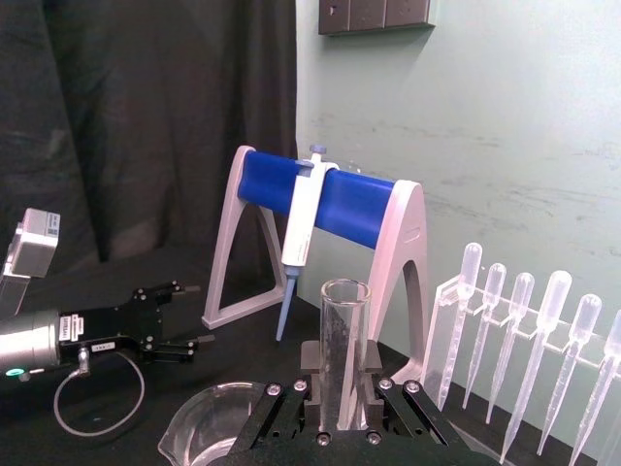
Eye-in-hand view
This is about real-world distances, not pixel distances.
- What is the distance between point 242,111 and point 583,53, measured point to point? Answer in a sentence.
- Taking depth into account, point 242,111 and point 583,53 are 63.6 cm apart.
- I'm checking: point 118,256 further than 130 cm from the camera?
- no
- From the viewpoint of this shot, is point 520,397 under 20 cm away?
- no
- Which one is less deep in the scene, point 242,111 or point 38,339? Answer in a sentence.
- Between point 38,339 and point 242,111, the nearer to the camera turns out to be point 38,339.
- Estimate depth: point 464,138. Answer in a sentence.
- Seen from the camera, point 464,138 lies at a depth of 71.0 cm.
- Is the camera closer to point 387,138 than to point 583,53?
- no
